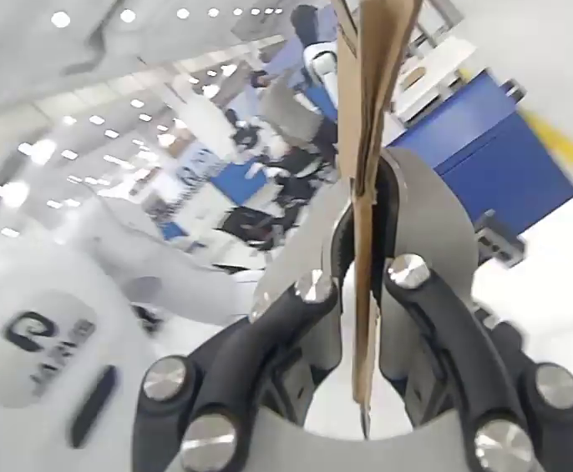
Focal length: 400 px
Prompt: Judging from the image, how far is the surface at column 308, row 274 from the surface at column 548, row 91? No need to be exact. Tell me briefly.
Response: roughly 306 cm

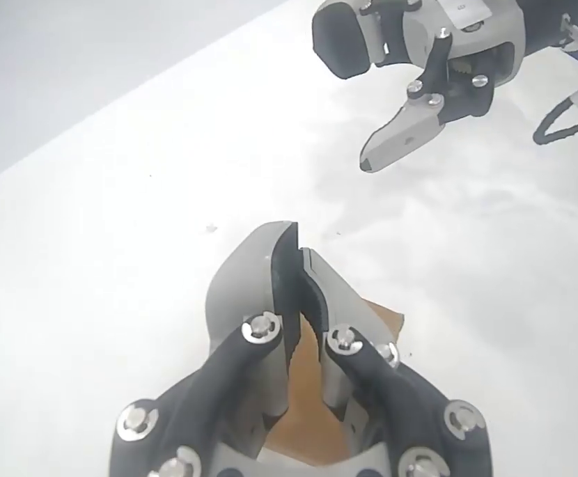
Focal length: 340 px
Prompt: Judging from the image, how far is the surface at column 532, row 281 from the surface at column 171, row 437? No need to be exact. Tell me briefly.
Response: roughly 30 cm

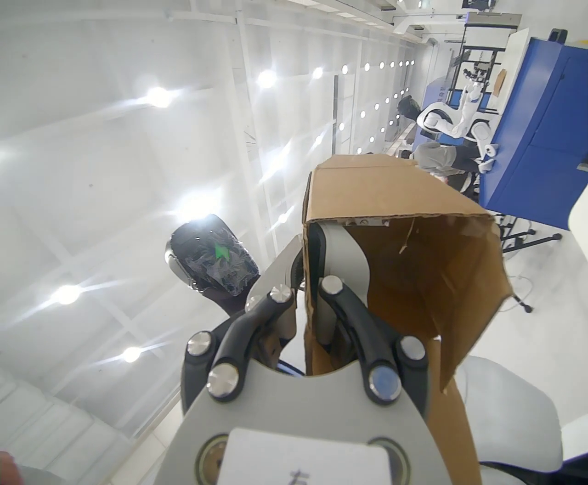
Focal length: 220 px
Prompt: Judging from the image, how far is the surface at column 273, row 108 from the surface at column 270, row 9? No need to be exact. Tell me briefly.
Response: roughly 151 cm

